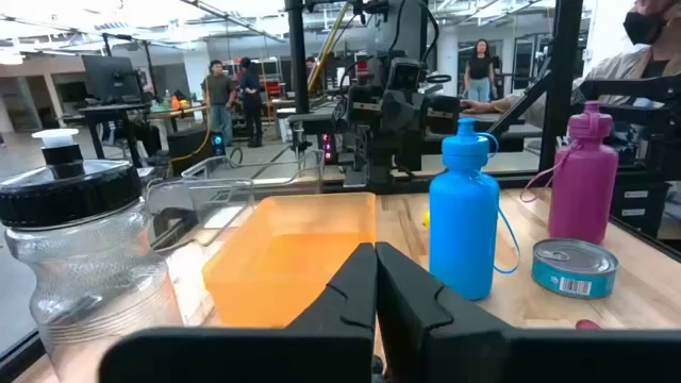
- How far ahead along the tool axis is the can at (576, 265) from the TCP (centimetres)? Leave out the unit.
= 23.8
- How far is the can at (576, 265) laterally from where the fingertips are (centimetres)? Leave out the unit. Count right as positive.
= 25.0
